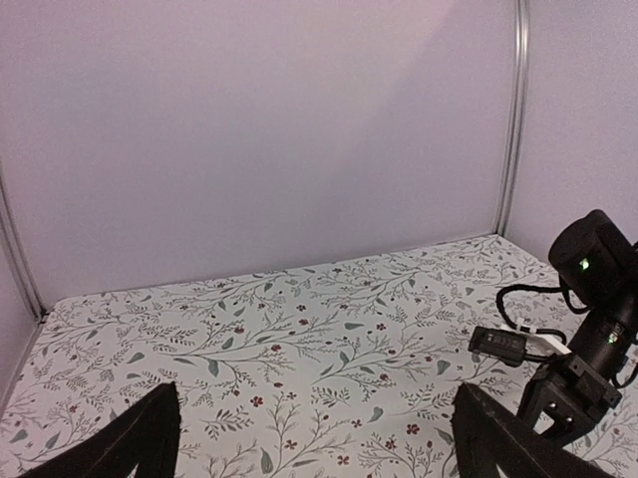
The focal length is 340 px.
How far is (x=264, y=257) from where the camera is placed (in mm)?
699

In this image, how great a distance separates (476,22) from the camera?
0.632 meters

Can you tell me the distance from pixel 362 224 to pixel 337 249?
7.8cm

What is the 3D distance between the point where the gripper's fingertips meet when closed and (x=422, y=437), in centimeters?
33.2

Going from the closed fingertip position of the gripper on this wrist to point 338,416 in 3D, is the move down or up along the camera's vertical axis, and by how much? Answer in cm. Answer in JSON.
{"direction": "down", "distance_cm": 17.2}

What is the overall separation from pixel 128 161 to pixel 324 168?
1.228ft

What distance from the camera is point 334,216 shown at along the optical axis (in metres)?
0.713

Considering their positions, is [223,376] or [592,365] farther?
[223,376]

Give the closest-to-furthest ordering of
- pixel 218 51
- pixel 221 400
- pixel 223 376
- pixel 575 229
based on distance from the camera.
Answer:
pixel 575 229 → pixel 221 400 → pixel 223 376 → pixel 218 51

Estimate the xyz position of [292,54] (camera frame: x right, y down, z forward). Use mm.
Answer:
(-42, -325, 555)

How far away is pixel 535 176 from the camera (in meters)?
0.762

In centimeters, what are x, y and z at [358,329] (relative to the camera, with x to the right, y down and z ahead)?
(6.8, 15.3, 53.0)

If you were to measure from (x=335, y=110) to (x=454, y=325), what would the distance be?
447 millimetres

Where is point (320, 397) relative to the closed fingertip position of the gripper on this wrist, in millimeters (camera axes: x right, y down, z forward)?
(5, 158, 310)

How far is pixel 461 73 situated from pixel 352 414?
2.369 ft

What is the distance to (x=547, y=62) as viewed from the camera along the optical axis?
639 millimetres

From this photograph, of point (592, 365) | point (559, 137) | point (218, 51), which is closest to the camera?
point (592, 365)

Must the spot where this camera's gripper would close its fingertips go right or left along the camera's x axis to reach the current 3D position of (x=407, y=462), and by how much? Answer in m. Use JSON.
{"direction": "right", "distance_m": 0.100}

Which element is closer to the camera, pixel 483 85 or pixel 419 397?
pixel 419 397

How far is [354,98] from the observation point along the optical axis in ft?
2.052

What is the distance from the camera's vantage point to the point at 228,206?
2.072ft

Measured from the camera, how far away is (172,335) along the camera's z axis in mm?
506

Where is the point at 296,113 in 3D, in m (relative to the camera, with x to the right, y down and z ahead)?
(-0.036, -0.224, 0.602)

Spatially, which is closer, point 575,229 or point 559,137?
point 575,229

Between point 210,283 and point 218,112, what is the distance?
1.080 ft

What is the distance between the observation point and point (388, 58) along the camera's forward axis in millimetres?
611

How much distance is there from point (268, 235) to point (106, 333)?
36.6 centimetres
